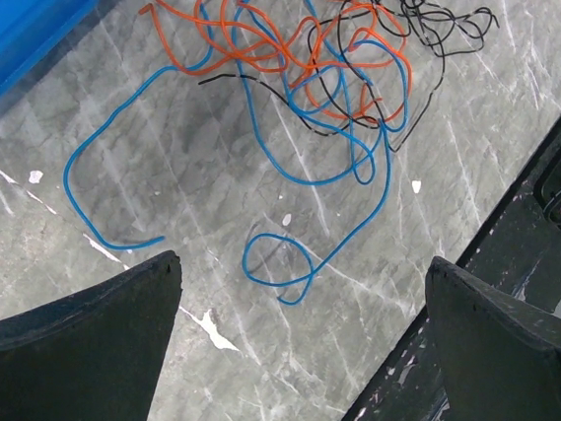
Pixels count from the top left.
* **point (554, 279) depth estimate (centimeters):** 37
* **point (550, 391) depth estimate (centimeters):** 6
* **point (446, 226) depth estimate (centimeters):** 33
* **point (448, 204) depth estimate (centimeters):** 33
